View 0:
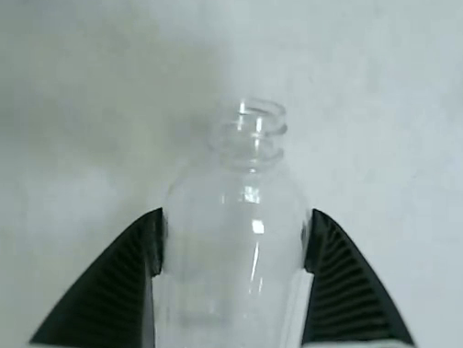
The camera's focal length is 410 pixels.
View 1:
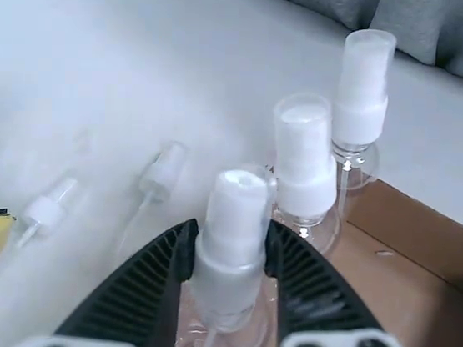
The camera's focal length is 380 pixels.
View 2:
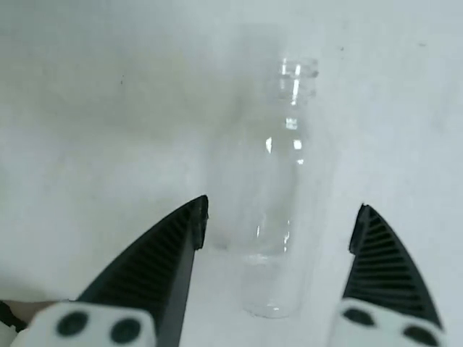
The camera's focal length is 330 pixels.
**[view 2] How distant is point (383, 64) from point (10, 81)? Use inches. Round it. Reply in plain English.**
Just about 7 inches.

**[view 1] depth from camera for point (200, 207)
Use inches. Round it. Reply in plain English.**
Roughly 10 inches from the viewpoint.

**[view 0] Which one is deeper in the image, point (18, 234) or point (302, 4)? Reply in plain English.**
Point (18, 234) is further away.

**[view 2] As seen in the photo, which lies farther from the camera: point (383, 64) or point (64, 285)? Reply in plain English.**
Point (64, 285), I'd say.

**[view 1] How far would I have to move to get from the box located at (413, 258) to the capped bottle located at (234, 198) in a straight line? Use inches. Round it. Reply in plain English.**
Best guess: 7 inches.

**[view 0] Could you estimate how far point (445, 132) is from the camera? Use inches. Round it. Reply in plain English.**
Maybe 5 inches.

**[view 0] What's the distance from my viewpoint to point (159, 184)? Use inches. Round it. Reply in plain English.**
About 6 inches.

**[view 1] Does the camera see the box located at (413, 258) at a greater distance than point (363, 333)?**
yes

